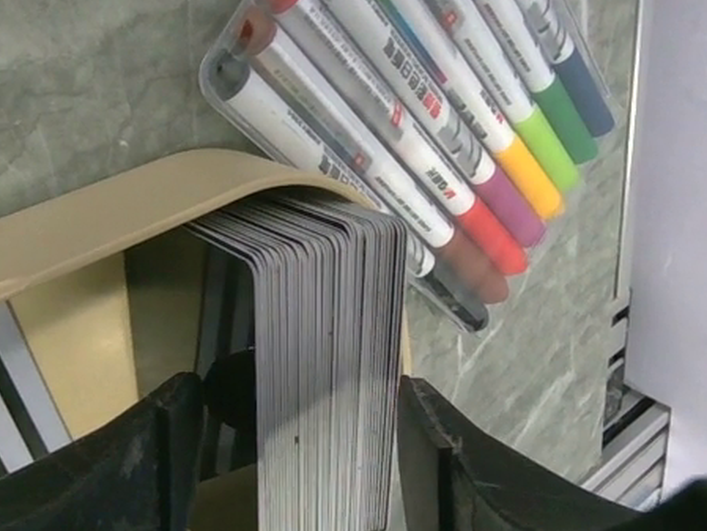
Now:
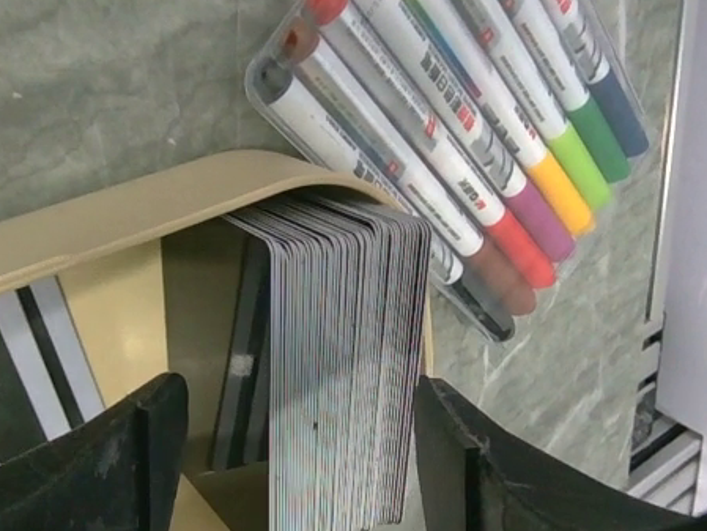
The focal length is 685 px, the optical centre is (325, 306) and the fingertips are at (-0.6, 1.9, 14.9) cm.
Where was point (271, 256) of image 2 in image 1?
[241, 265]
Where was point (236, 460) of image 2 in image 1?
[209, 471]
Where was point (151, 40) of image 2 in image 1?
[96, 34]
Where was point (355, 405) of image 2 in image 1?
[337, 410]
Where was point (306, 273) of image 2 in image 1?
[280, 282]
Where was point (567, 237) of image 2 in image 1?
[537, 221]
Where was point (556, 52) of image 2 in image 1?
[520, 33]
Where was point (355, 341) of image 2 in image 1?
[333, 347]
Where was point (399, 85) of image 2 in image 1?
[362, 74]
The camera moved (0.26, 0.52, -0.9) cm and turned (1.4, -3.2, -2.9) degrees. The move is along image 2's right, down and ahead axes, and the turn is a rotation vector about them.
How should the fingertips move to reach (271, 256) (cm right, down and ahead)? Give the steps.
Same point in image 1: (241, 265)
Lens distortion: small
Corrected for the turn = (241, 265) rotated by (-1.4, 3.2, 2.9) degrees = (281, 279)
Disparity in y = 279 − 256 = 23 px
Pixels from centre = 279 − 306 = -27 px
Depth = (focal length × move down − pixels from centre × move ahead) ÷ disparity = (685 × 0.52 − (-27) × (-0.9)) ÷ 23 = (356.2 − 24.3) ÷ 23 = 331.9 ÷ 23 = 14.4 cm
Right of the camera = (x − centre x) × depth ÷ focal length = (271 − 325) × 14.4 ÷ 685 = -1.1 cm
Down from the camera = (y − centre y) × depth ÷ focal length = (256 − 306) × 14.4 ÷ 685 = -1.1 cm
From the fingertips = (right, down, depth) − fingertips = (-1.1, -1.1, 14.4) − (-0.6, 1.9, 14.9) = (-0.5, -3.0, -0.5) cm
Would the fingertips close on that exact spot? no
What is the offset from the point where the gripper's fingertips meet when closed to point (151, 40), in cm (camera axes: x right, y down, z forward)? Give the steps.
Same point in image 1: (96, 34)
Lens distortion: small
Corrected for the turn = (96, 34) rotated by (-1.4, 3.2, 2.9) degrees = (153, 47)
Disparity in y = 47 − 40 = 7 px, too small to triangulate
Estimated depth ≈ 16.3 cm
Right of the camera = (x − centre x) × depth ÷ focal length = (151 − 325) × 16.3 ÷ 685 = -4.1 cm
Down from the camera = (y − centre y) × depth ÷ focal length = (40 − 306) × 16.3 ÷ 685 = -6.3 cm
From the fingertips = (right, down, depth) − fingertips = (-4.1, -6.3, 16.3) − (-0.6, 1.9, 14.9) = (-3.5, -8.2, 1.4) cm
Would the fingertips close on that exact spot? no
